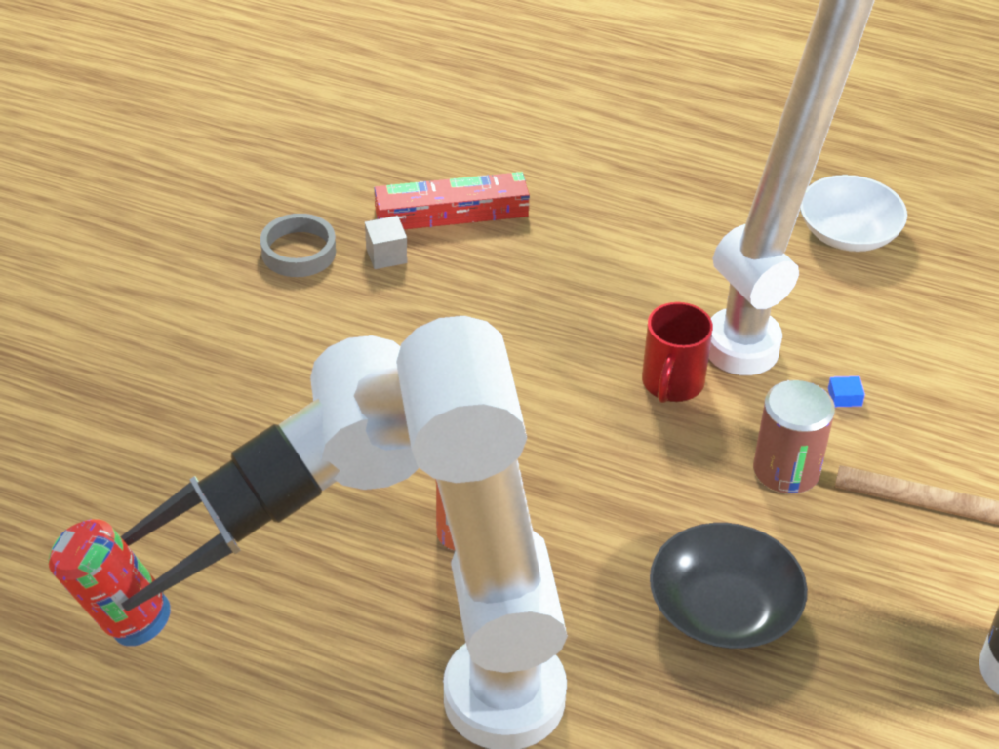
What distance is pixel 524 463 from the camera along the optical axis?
76.06 inches

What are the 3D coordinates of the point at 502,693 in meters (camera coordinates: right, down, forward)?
(0.003, 0.301, 1.647)

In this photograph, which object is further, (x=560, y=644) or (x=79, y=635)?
(x=79, y=635)

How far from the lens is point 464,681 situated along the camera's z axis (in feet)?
5.539

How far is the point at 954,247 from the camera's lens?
7.216ft

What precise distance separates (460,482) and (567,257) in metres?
0.819

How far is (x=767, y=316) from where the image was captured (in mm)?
2000

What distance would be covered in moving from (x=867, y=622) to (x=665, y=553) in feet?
0.712

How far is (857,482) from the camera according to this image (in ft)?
6.215

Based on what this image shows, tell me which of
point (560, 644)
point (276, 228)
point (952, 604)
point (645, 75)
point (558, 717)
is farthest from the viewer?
point (645, 75)

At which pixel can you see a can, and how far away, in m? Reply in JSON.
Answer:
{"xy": [793, 436], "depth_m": 1.838}

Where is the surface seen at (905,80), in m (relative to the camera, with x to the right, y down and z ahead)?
(0.568, -0.412, 2.445)

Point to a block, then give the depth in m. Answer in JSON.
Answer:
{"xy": [846, 391], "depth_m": 1.993}

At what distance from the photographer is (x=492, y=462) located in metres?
1.384

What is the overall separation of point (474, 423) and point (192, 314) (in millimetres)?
825

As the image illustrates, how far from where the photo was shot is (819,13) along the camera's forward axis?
1755mm

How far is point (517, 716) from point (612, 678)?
123 millimetres

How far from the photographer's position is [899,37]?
2517mm

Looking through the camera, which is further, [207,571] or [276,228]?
[276,228]
